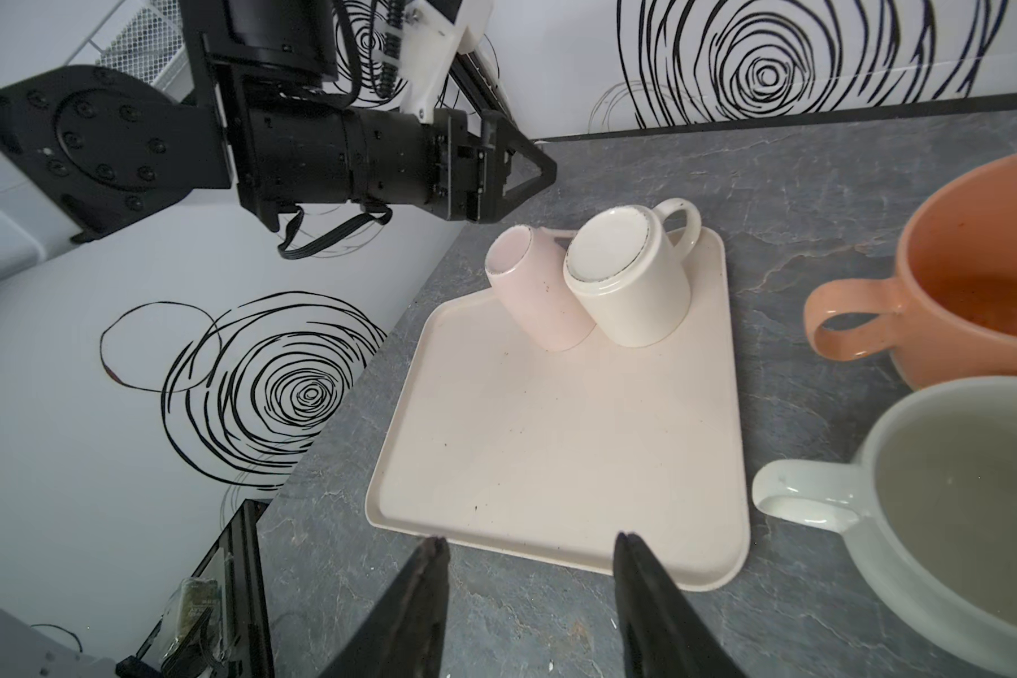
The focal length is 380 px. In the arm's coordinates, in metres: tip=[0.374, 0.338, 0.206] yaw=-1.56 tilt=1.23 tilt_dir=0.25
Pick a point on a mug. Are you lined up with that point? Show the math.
Mug: at (627, 278)
Going straight down, the gripper lands at: (711, 615)
Error right in the image ≈ 0.016 m (measured in the arm's xy plane; from this camera angle, the point appears left of the landing spot)
Error up in the image ≈ 0.179 m
Image right, in the arm's axes = (cos(yaw), sin(yaw)) = (cos(-1.56), sin(-1.56)) = (0.011, -1.000)
Image up, in the arm's axes = (-sin(yaw), cos(yaw)) = (1.000, 0.011)
Move = error right × image right + error up × image up = 0.016 × (0.011, -1.000) + 0.179 × (1.000, 0.011) = (0.179, -0.014) m
Goal = tip + move = (0.374, 0.338) + (0.179, -0.014) = (0.553, 0.324) m
Distance to move = √(0.179² + (-0.014)²) = 0.180 m
Lined up (within 0.02 m)? 0.180 ≥ 0.02, so no
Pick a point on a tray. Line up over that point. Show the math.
Tray: at (540, 450)
Going straight down, the gripper lands at: (711, 615)
Error right in the image ≈ -0.110 m
Error up in the image ≈ 0.120 m
Image right, in the arm's axes = (cos(yaw), sin(yaw)) = (cos(-1.56), sin(-1.56)) = (0.011, -1.000)
Image up, in the arm's axes = (-sin(yaw), cos(yaw)) = (1.000, 0.011)
Move = error right × image right + error up × image up = -0.110 × (0.011, -1.000) + 0.120 × (1.000, 0.011) = (0.119, 0.111) m
Goal = tip + move = (0.374, 0.338) + (0.119, 0.111) = (0.493, 0.449) m
Distance to move = √(0.119² + 0.111²) = 0.163 m
Lined up before the move (within 0.02 m)? 0.163 ≥ 0.02, so no
